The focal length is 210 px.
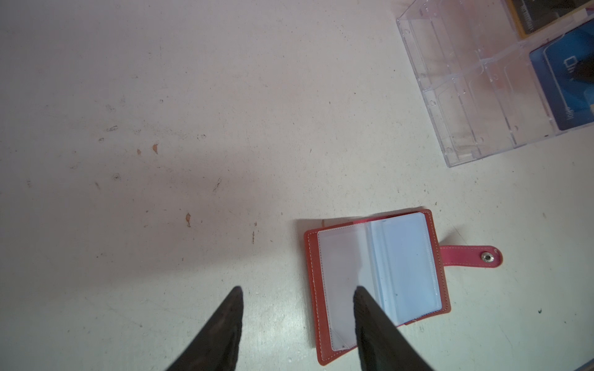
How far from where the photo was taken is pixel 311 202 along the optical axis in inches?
8.17

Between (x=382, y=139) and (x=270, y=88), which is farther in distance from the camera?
(x=382, y=139)

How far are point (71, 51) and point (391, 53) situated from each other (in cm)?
32.9

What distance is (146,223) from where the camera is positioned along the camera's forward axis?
0.168m

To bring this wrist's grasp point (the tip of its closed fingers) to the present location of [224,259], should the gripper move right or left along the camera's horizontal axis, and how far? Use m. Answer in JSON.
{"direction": "left", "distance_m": 0.063}

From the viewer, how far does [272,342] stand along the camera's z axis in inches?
7.00

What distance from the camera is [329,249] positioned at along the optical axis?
0.189m

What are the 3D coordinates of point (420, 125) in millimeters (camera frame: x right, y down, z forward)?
(153, -67, 262)

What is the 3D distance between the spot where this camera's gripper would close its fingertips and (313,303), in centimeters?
9.7

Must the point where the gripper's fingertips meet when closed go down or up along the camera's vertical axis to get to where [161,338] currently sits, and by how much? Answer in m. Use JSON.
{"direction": "down", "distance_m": 0.061}

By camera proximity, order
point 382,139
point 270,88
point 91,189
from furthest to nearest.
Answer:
point 382,139, point 270,88, point 91,189

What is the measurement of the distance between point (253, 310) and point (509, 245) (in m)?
0.326

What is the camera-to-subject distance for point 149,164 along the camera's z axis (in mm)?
175

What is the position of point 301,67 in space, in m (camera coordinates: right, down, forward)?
(0.003, -0.119, 0.229)

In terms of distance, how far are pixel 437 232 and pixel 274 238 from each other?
19.2 cm

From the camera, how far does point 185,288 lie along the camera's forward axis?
16.8cm

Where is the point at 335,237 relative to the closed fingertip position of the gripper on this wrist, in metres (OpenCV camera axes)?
(0.035, -0.003, 0.100)

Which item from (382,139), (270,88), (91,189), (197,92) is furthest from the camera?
(382,139)

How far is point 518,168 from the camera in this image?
298mm

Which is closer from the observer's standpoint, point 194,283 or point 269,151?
point 194,283

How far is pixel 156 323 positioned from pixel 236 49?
0.240m

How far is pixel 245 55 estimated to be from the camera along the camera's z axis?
214mm

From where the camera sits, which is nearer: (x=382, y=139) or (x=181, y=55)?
(x=181, y=55)

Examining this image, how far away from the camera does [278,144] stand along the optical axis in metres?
0.208

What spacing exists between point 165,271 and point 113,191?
0.073 m

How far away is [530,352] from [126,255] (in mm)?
446

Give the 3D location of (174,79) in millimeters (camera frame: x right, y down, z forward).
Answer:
(-115, -89, 192)
